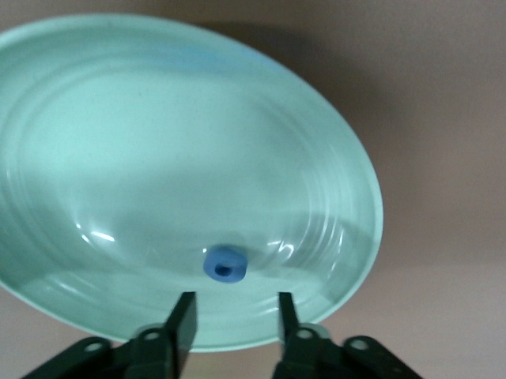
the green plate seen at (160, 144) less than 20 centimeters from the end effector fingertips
Yes

